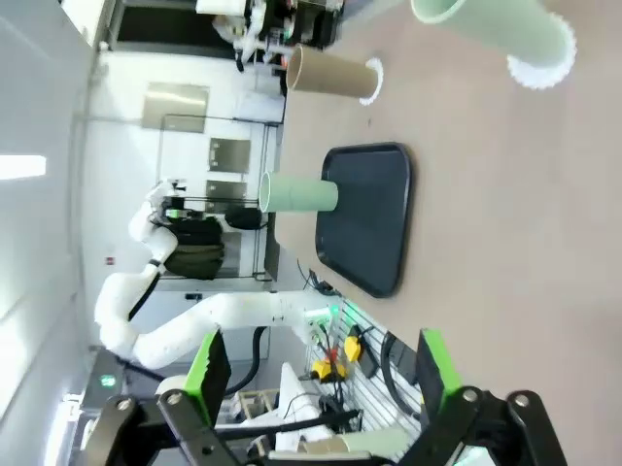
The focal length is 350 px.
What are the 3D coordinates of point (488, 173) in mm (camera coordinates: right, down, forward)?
(210, -87, 380)

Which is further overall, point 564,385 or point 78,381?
point 78,381

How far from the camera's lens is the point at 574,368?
25.8cm

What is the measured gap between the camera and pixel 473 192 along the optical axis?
404 mm

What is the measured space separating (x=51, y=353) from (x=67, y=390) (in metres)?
0.694

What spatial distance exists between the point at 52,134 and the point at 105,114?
107.0 cm

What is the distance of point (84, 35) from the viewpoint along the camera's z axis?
9.554 feet

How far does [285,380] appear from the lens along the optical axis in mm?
1380

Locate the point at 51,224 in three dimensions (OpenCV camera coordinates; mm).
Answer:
(-2675, -221, 2919)

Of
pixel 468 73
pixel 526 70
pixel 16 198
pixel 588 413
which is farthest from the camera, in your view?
pixel 16 198

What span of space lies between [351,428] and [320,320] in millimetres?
347

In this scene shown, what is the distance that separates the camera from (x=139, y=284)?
105.0 centimetres

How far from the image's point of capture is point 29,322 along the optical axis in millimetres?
2306

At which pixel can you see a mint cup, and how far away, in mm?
[492,21], 223 mm

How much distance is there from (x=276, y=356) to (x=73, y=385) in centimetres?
262.0

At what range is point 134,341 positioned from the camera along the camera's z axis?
3.012 feet

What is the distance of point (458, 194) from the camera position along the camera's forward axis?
0.431 metres

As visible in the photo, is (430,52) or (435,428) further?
(430,52)
